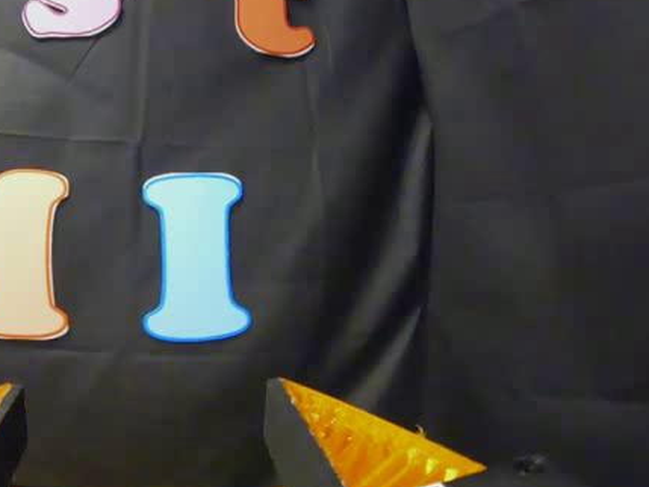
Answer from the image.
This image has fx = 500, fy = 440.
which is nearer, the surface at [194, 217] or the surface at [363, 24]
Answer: the surface at [194, 217]
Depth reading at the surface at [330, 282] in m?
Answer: around 0.858 m
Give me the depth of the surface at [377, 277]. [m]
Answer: around 0.925 m
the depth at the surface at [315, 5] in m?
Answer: around 0.953 m
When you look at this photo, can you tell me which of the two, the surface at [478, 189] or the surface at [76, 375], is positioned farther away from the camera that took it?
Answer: the surface at [478, 189]
